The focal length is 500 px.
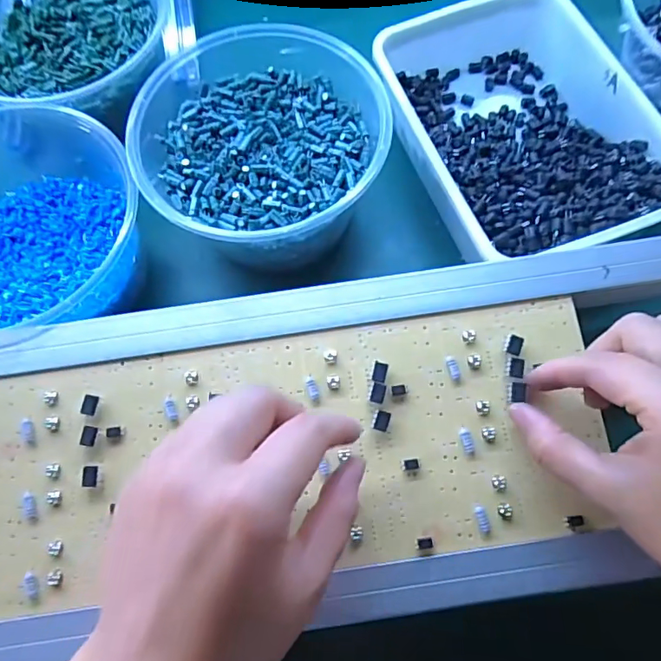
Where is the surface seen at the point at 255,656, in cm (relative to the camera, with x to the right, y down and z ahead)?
(-2.3, 10.1, 15.4)

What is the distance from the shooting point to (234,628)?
146 mm

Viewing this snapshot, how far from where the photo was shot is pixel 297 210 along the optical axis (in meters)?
0.28

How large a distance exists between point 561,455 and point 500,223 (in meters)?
0.15

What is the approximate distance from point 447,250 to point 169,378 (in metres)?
0.20

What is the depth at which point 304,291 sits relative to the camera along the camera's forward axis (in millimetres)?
249

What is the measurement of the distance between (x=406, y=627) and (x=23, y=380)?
241 millimetres

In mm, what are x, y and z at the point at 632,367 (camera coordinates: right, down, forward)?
(113, 14, 187)

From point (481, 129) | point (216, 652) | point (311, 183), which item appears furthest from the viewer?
point (481, 129)

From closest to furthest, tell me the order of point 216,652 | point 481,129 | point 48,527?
point 216,652, point 48,527, point 481,129

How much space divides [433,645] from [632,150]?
12.82 inches

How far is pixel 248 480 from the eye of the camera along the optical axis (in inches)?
6.05

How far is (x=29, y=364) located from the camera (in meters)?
0.24

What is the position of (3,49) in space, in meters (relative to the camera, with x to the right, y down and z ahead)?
(-0.215, -0.185, 0.328)

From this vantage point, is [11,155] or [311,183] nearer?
[311,183]

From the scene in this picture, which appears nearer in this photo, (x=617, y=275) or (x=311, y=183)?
(x=617, y=275)

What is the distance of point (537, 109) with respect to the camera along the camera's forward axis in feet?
1.21

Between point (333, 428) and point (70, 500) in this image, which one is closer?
point (333, 428)

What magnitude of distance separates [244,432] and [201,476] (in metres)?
0.02

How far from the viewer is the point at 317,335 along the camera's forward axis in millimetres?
246

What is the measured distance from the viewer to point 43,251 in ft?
1.03

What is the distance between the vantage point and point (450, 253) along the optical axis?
34.3 cm

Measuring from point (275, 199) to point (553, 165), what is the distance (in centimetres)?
18.5
